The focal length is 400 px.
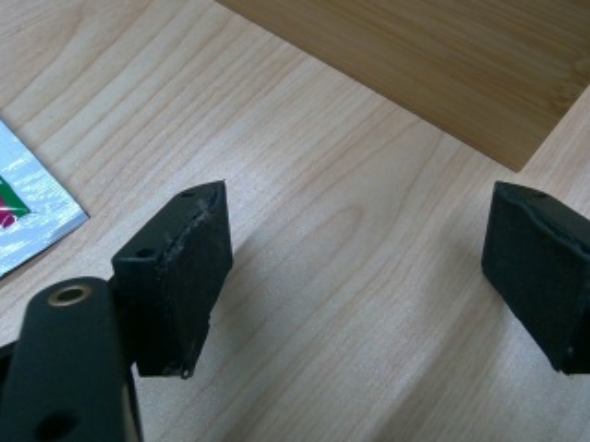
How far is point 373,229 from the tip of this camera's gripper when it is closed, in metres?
0.004

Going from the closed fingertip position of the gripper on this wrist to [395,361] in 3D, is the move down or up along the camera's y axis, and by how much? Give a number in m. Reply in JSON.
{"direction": "down", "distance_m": 0.031}

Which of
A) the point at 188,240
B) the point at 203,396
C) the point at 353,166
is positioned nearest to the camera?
the point at 188,240

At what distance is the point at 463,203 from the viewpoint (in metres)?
0.107

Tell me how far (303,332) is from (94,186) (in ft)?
0.237

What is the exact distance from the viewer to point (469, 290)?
9.7 cm

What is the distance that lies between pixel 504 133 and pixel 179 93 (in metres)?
0.099

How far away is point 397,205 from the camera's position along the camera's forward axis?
108 mm

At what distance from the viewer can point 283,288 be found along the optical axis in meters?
0.101

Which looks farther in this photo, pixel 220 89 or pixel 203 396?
pixel 220 89

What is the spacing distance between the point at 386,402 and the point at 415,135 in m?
0.075

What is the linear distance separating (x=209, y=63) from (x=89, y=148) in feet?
0.152

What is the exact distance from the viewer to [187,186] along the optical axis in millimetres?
116

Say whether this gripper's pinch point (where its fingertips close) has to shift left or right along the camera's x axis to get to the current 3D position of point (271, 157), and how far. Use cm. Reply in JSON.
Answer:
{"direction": "left", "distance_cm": 2.7}

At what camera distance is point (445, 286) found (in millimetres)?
98

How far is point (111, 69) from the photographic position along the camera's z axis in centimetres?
13.8

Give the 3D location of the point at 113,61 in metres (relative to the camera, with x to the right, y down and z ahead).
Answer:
(-0.060, -0.053, 0.140)

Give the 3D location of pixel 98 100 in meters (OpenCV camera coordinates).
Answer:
(-0.062, -0.038, 0.133)

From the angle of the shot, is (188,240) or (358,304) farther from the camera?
(358,304)

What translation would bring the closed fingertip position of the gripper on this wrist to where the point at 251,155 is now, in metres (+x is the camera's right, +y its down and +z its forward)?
(-0.033, -0.021, 0.009)

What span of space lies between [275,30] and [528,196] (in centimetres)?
10.2

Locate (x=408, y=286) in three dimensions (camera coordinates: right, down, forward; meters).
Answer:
(0.029, 0.016, 0.098)

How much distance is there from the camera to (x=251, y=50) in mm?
138

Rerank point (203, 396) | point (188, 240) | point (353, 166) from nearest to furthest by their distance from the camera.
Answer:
1. point (188, 240)
2. point (203, 396)
3. point (353, 166)

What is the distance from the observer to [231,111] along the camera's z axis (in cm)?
12.7

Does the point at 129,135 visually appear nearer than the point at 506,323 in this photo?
No

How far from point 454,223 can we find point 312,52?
2.92 inches
